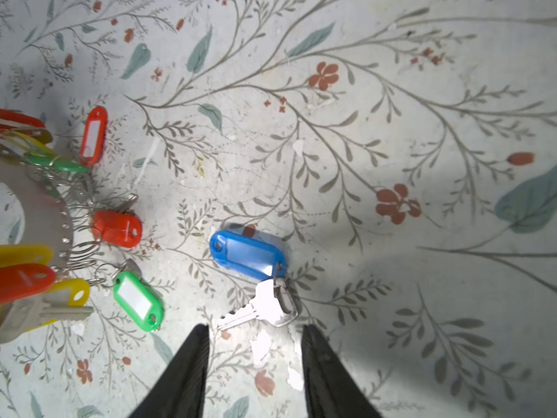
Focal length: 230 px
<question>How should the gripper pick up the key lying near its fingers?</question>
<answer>Close the fingers gently on the wide head of the key and lift slowly, since the tag beside it may be attached.</answer>
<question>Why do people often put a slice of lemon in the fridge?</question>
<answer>People often do it to help freshen the air and reduce unpleasant smells.</answer>
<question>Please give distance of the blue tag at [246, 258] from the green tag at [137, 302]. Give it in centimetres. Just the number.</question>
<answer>8.9</answer>
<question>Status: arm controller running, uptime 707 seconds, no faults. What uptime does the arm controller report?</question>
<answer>The arm controller reports an uptime of 707 seconds.</answer>
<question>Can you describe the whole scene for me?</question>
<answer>A dark two-fingered gripper is reaching over a pale surface printed with leafy vines and reddish flowers. A key and several colourful plastic key tags lie on the surface. At the left edge there is a round white object with more tags hanging around it.</answer>
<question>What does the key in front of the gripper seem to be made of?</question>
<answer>It seems to be made of shiny, silver-coloured metal.</answer>
